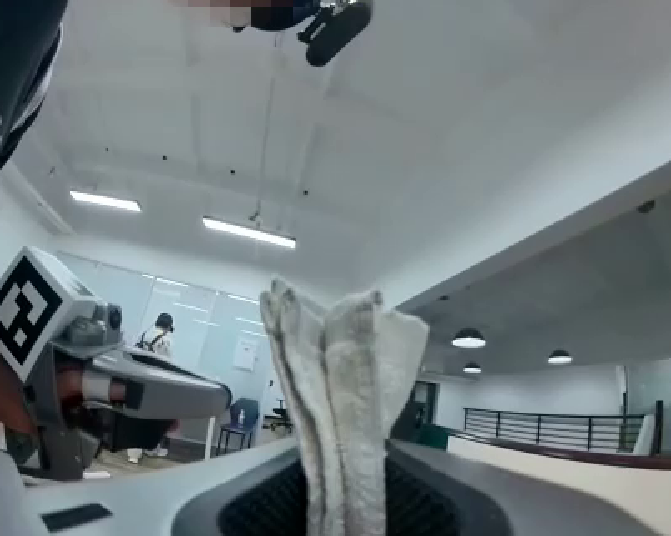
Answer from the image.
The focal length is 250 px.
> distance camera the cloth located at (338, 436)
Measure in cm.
Approx. 8.2cm
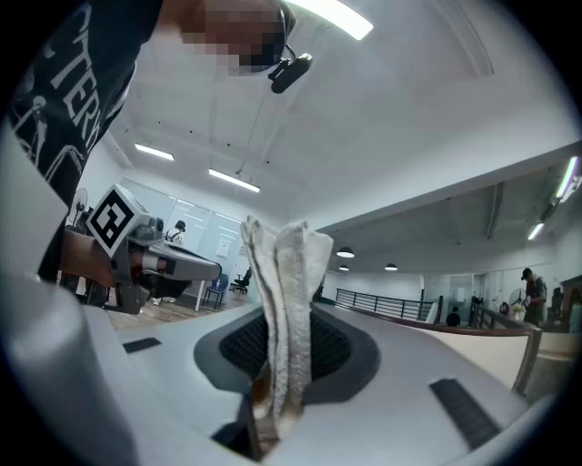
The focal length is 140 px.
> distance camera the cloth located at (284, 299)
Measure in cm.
Approx. 9.3cm
